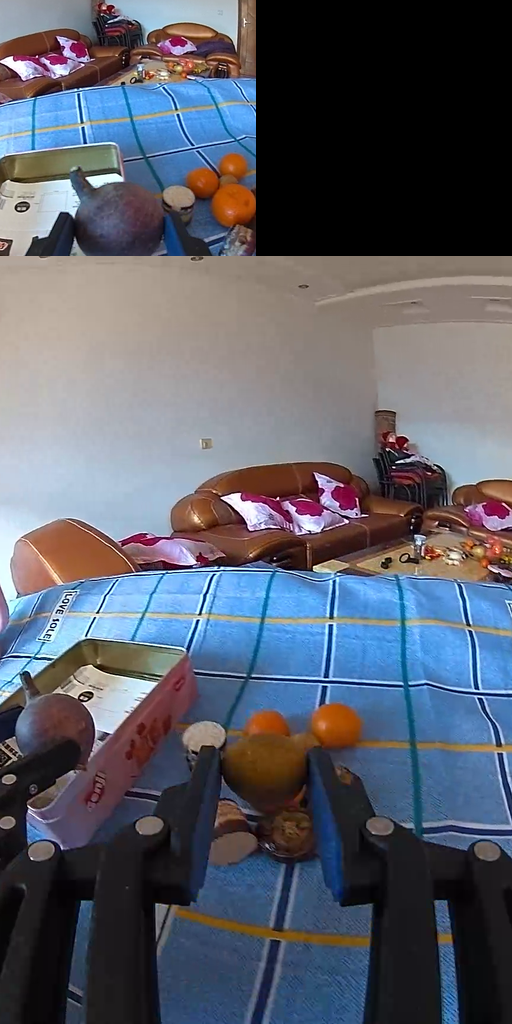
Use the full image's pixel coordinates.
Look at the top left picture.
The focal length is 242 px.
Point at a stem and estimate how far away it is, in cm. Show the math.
Pixel: (83, 186)
Opposite edges: (72, 167), (89, 197)
Apparent span = sqrt((89 - 72)^2 + (197 - 167)^2) = 34 px
Real span ≈ 1.8 cm
Distance = focal length * real span / apparent span = 242 * 1.8 / 34 = 12.8 cm
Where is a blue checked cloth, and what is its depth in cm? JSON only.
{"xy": [165, 124], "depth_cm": 38.1}
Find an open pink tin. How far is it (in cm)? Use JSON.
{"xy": [62, 160], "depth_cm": 28.9}
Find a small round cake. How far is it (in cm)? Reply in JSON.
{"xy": [179, 201], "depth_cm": 22.1}
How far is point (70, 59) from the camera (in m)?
2.492
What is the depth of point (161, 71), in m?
1.912
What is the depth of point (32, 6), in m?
2.595
